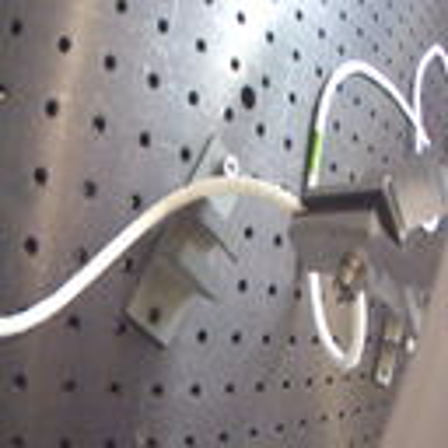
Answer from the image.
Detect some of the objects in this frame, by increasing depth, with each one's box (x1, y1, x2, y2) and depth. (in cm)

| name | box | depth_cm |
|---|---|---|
| gray plastic bracket | [126, 136, 242, 346] | 17.9 |
| white cable | [308, 60, 430, 186] | 25.8 |
| gray plastic bracket | [374, 315, 402, 385] | 31.4 |
| white cable | [413, 42, 448, 231] | 37.2 |

